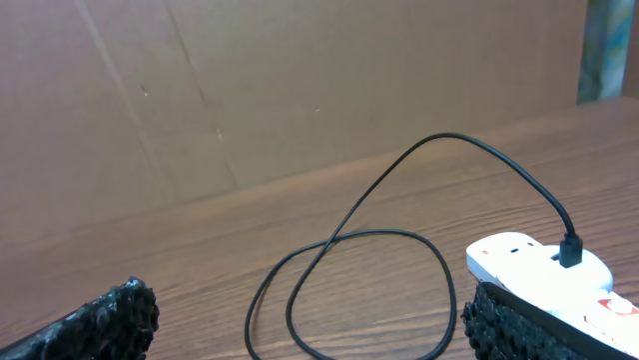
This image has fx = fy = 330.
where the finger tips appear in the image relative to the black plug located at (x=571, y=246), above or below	below
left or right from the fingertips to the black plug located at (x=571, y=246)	right
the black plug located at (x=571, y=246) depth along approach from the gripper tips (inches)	4
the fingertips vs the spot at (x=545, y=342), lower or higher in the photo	higher
